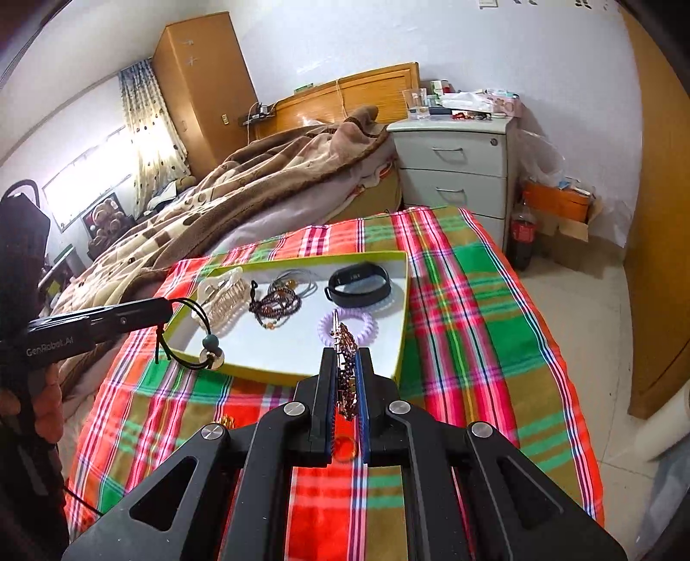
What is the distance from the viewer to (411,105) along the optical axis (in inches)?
28.91

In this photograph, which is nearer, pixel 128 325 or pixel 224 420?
pixel 128 325

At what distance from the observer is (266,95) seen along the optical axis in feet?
5.388

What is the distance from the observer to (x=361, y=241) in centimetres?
35.7

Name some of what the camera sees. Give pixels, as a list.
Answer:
- brown rhinestone hair clip [346, 345]

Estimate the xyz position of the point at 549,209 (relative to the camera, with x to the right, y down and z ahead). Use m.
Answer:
(0.776, -0.302, 0.741)

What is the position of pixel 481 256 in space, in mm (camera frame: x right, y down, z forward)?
(160, -38, 276)

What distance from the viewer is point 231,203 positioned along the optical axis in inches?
25.84

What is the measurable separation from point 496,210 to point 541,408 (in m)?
0.757

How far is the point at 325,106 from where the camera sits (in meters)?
1.291

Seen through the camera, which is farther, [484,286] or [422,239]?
[422,239]

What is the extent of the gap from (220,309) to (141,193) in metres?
2.449

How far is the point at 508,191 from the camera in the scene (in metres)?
0.685

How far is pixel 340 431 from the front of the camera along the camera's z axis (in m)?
0.179

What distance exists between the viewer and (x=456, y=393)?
17.6cm

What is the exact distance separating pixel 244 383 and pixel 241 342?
0.053 meters

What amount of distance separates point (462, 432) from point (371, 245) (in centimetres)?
29.6

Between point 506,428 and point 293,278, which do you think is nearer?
point 506,428
